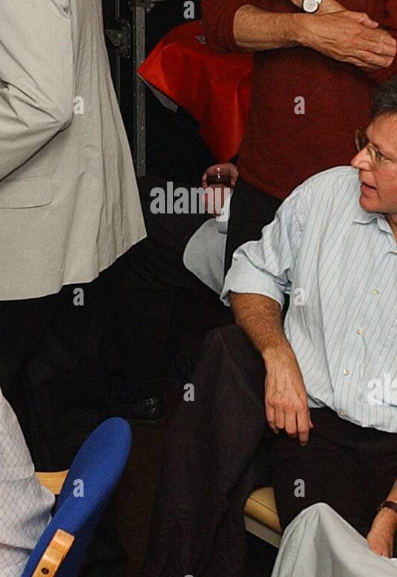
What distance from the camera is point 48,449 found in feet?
8.09

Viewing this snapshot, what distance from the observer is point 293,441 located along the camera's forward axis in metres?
2.19

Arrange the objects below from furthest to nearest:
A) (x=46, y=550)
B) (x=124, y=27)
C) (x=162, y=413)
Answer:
(x=124, y=27), (x=162, y=413), (x=46, y=550)

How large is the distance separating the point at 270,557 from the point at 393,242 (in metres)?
0.66

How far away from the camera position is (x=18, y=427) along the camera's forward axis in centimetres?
180

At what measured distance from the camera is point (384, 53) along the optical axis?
2301mm

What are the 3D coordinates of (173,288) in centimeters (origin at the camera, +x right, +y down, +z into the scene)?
(-6, 0, 304)

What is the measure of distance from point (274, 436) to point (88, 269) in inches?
18.2

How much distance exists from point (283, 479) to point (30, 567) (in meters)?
0.56

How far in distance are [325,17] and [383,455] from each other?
804 mm

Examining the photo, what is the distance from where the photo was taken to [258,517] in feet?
7.24

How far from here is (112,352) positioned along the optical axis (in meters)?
3.12

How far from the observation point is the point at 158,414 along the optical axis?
317 cm

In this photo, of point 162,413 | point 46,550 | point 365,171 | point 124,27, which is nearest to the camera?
point 46,550

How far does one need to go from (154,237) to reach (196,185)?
0.70 metres

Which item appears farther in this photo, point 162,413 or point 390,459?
point 162,413

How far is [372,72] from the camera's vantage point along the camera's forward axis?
235 cm

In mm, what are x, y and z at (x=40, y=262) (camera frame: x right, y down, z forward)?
(-288, -48, 2291)

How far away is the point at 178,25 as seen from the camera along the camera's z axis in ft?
12.6

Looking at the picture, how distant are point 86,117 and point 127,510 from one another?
100 cm

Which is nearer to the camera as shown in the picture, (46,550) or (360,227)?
(46,550)

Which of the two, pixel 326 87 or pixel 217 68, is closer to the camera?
pixel 326 87

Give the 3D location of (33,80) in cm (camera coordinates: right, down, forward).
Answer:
(-28, -35, 209)
